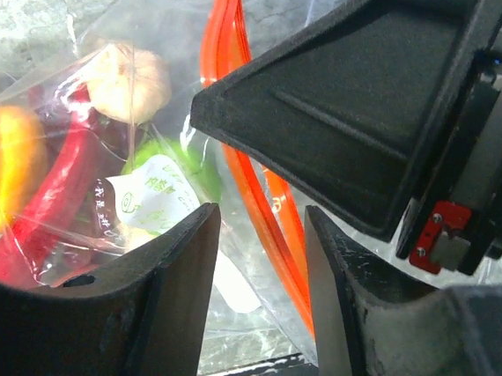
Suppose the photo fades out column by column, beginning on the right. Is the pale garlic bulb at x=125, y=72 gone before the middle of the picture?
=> no
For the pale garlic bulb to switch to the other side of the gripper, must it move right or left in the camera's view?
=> right
